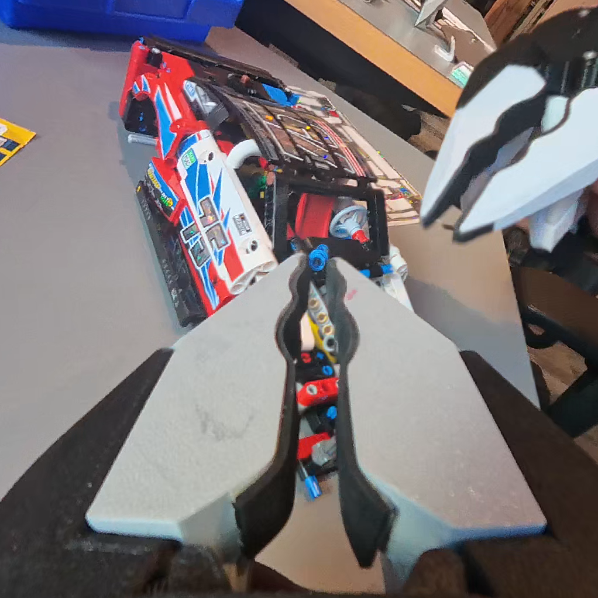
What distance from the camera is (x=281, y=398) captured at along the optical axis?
84mm

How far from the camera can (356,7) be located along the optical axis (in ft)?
1.683

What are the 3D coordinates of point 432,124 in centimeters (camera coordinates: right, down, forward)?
(18.5, -23.7, 63.6)

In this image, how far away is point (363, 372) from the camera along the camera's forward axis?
0.090 metres

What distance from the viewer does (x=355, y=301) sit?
110mm

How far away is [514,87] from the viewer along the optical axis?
0.695 ft

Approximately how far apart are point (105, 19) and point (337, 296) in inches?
13.23

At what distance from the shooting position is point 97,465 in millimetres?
73

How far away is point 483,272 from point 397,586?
313mm

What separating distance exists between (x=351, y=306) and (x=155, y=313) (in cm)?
13.7

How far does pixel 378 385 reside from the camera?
0.282 ft

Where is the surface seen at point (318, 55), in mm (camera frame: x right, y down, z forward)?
(25, -287, 560)

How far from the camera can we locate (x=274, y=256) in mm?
214

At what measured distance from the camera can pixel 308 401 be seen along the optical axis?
0.199 meters

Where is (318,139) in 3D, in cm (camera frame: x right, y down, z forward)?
(1.2, -8.7, 25.9)
